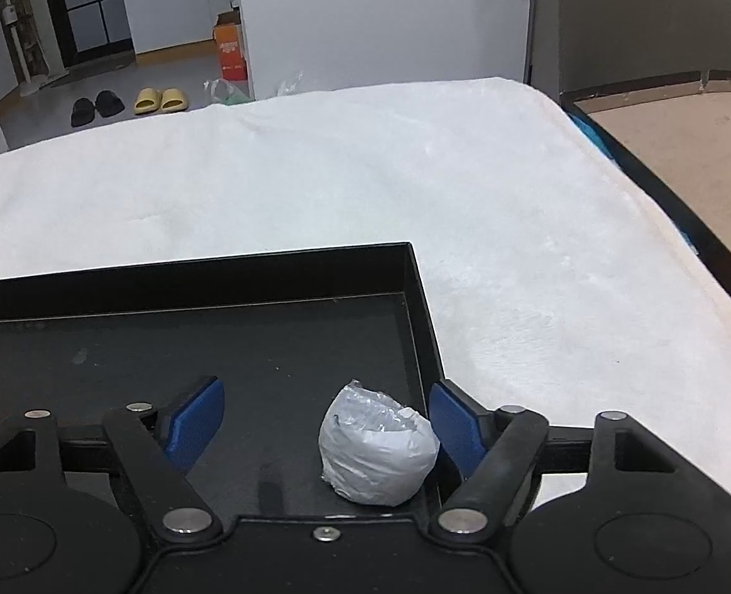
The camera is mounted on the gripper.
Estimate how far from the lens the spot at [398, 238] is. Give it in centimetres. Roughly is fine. Approximately 31 centimetres.
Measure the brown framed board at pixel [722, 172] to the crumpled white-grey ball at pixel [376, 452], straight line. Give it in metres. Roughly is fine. Close to 0.45 metres.
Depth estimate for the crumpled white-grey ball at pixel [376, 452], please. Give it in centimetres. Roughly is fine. The crumpled white-grey ball at pixel [376, 452] sits about 16 centimetres away.
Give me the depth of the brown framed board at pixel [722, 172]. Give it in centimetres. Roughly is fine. 37 centimetres from the camera.
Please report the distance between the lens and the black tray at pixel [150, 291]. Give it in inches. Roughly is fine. I'd estimate 10 inches.
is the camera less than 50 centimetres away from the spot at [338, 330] Yes
